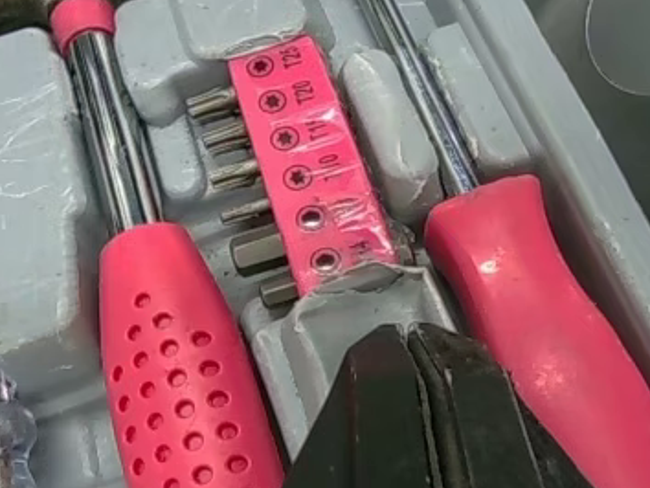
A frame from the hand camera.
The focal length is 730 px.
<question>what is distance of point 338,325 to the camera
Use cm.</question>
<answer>It's roughly 10.5 cm from the lens.</answer>
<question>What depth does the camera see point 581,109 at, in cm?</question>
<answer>It's about 11.8 cm away.</answer>
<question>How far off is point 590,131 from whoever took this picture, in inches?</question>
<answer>Its depth is about 4.6 in.</answer>
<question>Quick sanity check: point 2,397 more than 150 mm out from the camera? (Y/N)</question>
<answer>N</answer>
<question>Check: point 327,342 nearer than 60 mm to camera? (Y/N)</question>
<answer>N</answer>
